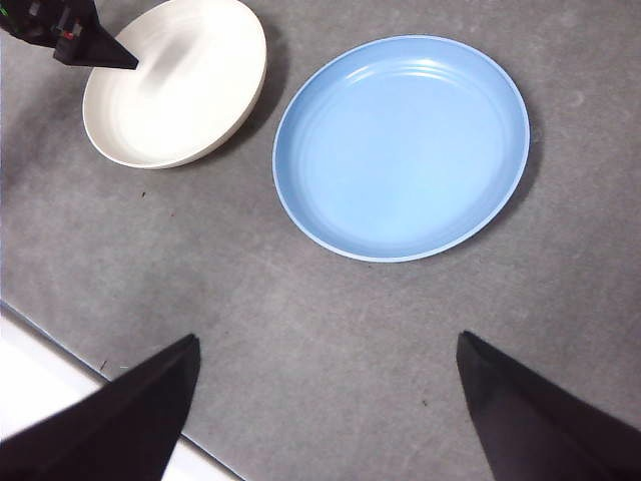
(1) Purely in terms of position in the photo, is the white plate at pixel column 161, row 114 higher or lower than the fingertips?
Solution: Higher.
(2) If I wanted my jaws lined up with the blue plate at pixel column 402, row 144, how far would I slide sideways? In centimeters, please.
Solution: Right by 6.0 centimetres.
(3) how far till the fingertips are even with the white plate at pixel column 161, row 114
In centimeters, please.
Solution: 36.5 centimetres.
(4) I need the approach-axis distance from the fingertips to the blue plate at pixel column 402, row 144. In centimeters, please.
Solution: 27.1 centimetres.
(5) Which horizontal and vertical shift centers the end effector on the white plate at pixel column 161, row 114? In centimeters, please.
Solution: Left by 16.7 centimetres; up by 2.4 centimetres.
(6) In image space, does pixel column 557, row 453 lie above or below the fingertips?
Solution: Below.
